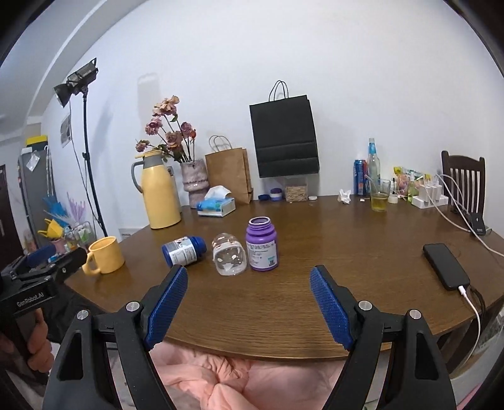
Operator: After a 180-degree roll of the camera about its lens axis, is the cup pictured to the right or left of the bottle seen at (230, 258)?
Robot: right
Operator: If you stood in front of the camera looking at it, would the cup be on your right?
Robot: yes
